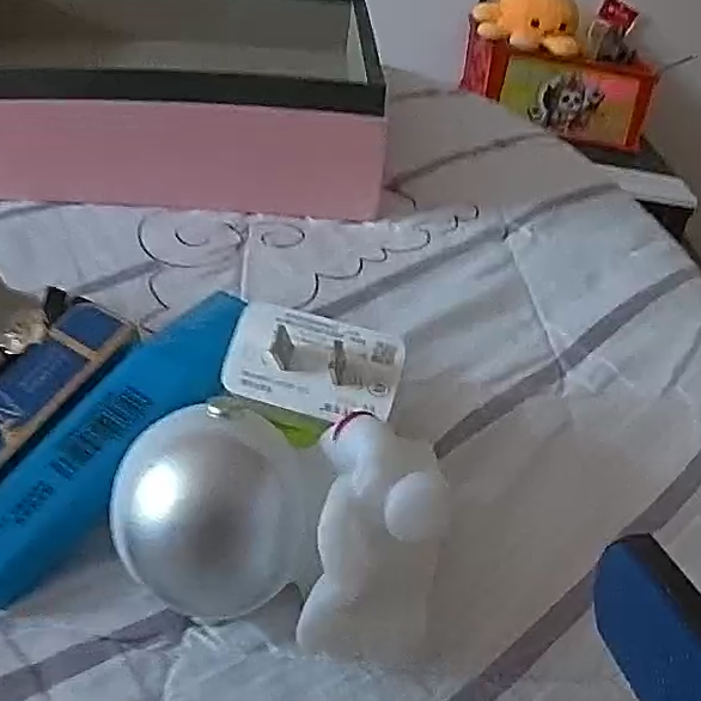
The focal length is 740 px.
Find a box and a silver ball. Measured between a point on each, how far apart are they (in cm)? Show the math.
Box: pixel (172, 86), depth ≈ 26.7 cm
Silver ball: pixel (212, 513), depth ≈ 13.9 cm
Difference across the image ≈ 13.0 cm
Depth difference = 26.7 − 13.9 = 12.8 cm
Distance = √(difference across the image² + depth difference²) = √(13.0² + 12.8²) = 18.2 cm
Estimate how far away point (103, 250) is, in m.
0.268
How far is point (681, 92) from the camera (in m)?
1.319
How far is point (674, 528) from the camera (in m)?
0.174
